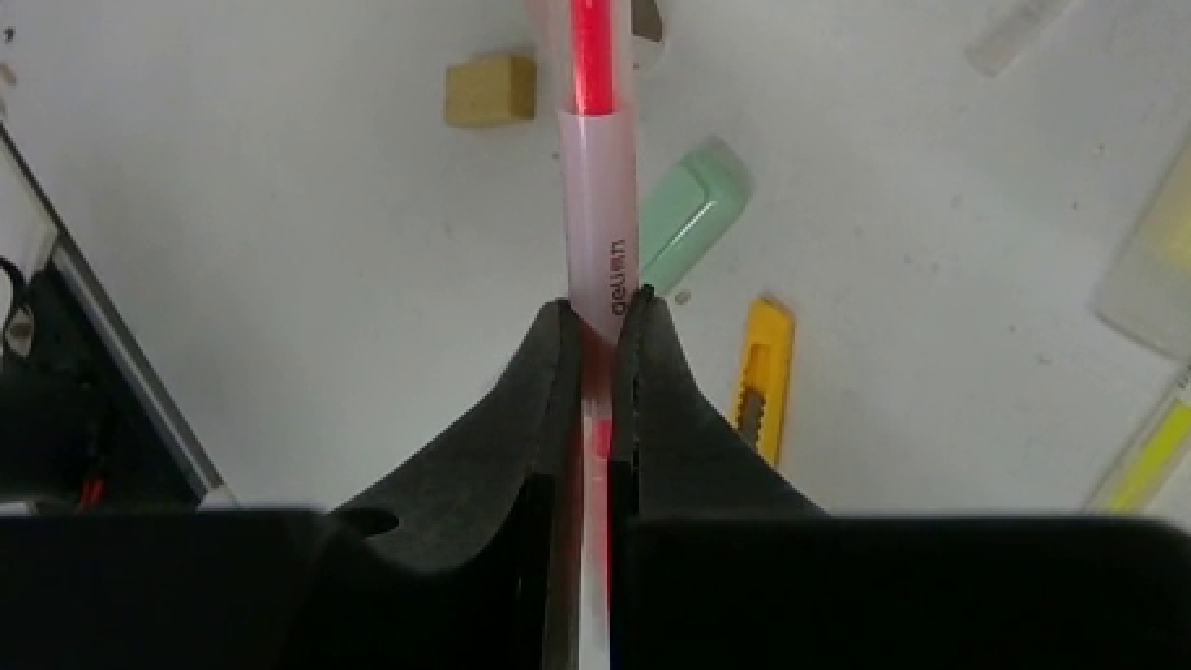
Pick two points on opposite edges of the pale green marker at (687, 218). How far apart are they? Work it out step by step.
Physical size ≈ 2.4 cm
Opposite edges: (654, 187), (713, 242)
Size in the image = √((713 − 654)² + (242 − 187)²) = 81 px
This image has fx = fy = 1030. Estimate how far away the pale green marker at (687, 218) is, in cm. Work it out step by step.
Depth = focal length × physical size ÷ size in the image = 1030 × 2.4 ÷ 81 = 30.5 cm
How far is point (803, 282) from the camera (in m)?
0.288
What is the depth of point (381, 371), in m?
0.392
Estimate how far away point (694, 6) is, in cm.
31.9
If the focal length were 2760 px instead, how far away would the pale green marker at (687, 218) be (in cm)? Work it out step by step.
Depth = focal length × physical size ÷ size in the image = 2760 × 2.4 ÷ 81 = 81.8 cm
